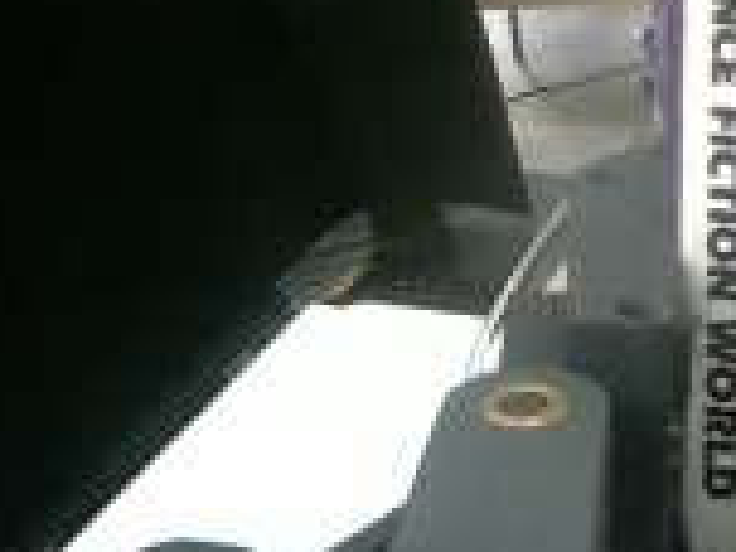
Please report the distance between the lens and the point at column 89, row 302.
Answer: Roughly 1506 millimeters from the viewpoint.
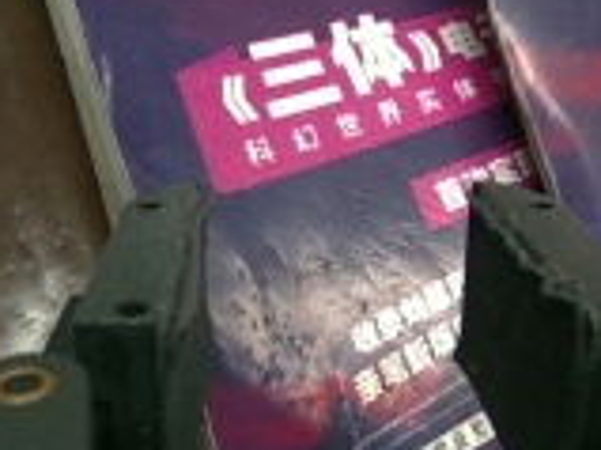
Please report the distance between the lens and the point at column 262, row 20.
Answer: Roughly 151 millimeters from the viewpoint.
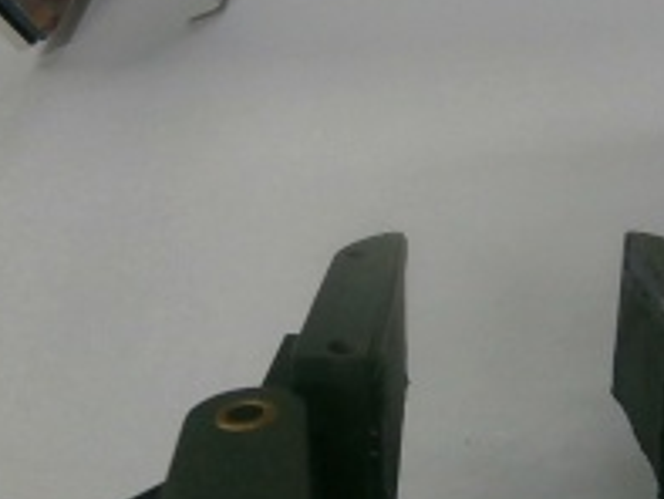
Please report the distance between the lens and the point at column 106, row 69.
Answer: Roughly 281 millimeters from the viewpoint.
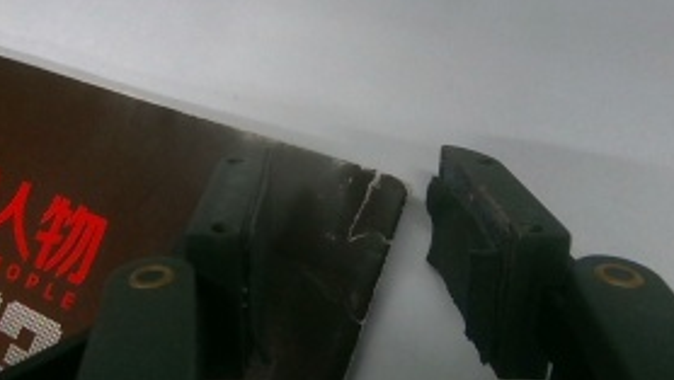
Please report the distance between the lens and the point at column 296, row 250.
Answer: Roughly 98 millimeters from the viewpoint.
